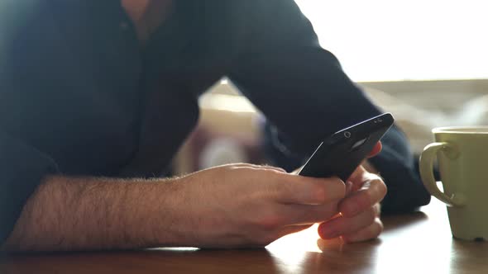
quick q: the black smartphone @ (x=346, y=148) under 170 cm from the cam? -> yes
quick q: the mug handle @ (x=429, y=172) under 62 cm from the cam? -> no
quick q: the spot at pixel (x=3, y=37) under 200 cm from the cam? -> yes
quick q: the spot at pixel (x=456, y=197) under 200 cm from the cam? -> yes
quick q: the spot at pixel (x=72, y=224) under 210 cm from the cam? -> yes
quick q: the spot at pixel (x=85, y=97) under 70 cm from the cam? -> no
